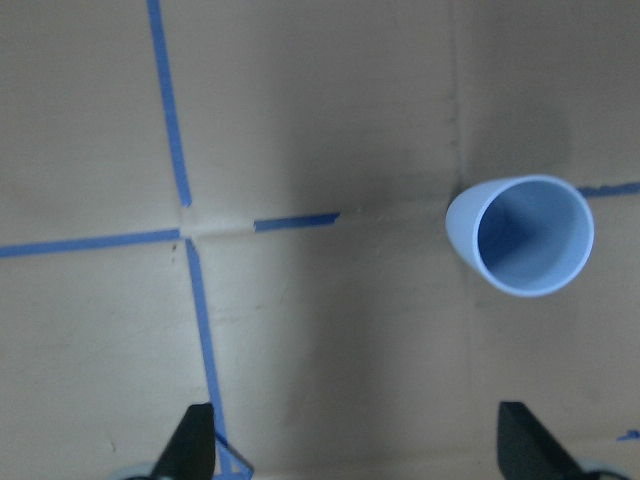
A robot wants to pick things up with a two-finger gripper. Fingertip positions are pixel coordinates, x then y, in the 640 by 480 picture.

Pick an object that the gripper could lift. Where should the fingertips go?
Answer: [[489, 289], [540, 170]]

